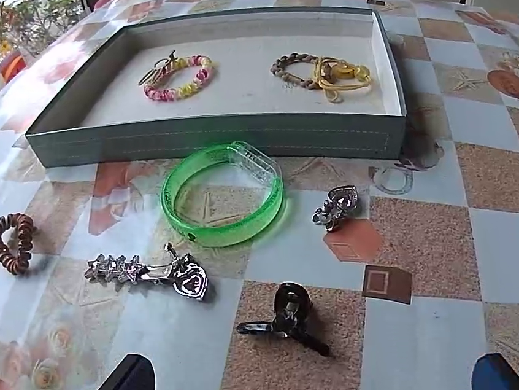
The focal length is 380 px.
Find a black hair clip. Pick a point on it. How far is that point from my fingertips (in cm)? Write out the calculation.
Where the fingertips would meet: at (315, 354), depth ≈ 12.9 cm
Black hair clip: at (292, 303), depth ≈ 17.0 cm
Forward = object depth − fingertip depth = 17.0 − 12.9 = 4.1 cm
Right of the fingertips ≈ -1.0 cm
Down from the fingertips ≈ -1.3 cm
Total distance = √(forward² + right² + down²) = √(4.1² + (-1.0)² + (-1.3)²) = 4.4 cm
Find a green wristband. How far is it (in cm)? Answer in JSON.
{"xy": [238, 153], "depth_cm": 23.3}
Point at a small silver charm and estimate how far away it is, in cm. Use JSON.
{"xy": [340, 204], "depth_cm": 21.7}
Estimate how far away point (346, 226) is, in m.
0.21
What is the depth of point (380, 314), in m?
0.18
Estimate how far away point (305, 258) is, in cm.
20.3
